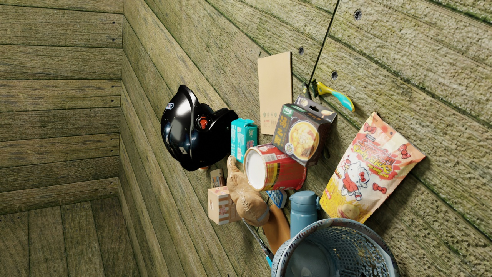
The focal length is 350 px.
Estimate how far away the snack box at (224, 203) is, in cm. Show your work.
Edges: (217, 187), (225, 224)
Physical size ≈ 11.5 cm
Size in pixels = √((225 - 217)² + (224 - 187)²) = 38 px
Distance from the camera = focal length · physical size / size in pixels = 350 · 11.5 / 38 = 105.9 cm
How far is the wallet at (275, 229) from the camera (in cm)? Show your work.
Edges: (273, 203), (273, 254)
Physical size ≈ 13.6 cm
Size in pixels = 254 - 203 = 51 px
Distance from the camera = focal length · physical size / size in pixels = 350 · 13.6 / 51 = 93.3 cm
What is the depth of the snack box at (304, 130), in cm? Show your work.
Edges: (313, 101), (290, 156)
Physical size ≈ 13.3 cm
Size in pixels = √((313 - 290)² + (156 - 101)²) = 60 px
Distance from the camera = focal length · physical size / size in pixels = 350 · 13.3 / 60 = 77.6 cm
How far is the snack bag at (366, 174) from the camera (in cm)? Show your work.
Edges: (400, 133), (329, 216)
Physical size ≈ 20.3 cm
Size in pixels = √((400 - 329)² + (216 - 133)²) = 109 px
Distance from the camera = focal length · physical size / size in pixels = 350 · 20.3 / 109 = 65.2 cm
